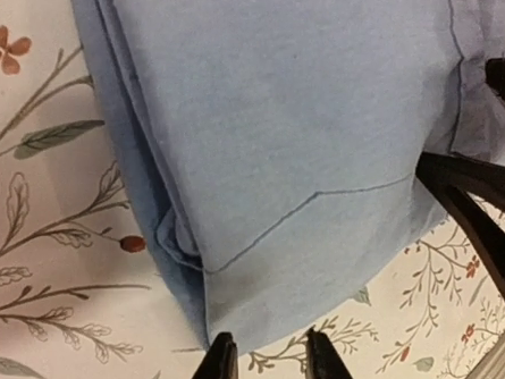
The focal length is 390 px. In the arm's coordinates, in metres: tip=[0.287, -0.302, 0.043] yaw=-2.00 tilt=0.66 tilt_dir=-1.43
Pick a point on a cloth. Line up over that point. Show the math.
Cloth: pixel (288, 38)
Where the gripper would land: (229, 309)
Gap right in the picture ≈ 0.021 m
Gap up in the picture ≈ 0.083 m
Picture right, in the arm's axes = (cos(yaw), sin(yaw)) = (cos(-2.00), sin(-2.00)) = (-0.416, -0.909)
Picture up, in the arm's axes = (-sin(yaw), cos(yaw)) = (0.909, -0.416)
Move = gap right · picture right + gap up · picture up = 0.021 · (-0.416, -0.909) + 0.083 · (0.909, -0.416) = (0.067, -0.054) m
New position = tip + move = (0.287, -0.302) + (0.067, -0.054) = (0.354, -0.356) m
Length of the move = √(0.067² + (-0.054)²) = 0.086 m
Lined up to begin with (within 0.02 m)? 0.086 ≥ 0.02, so no
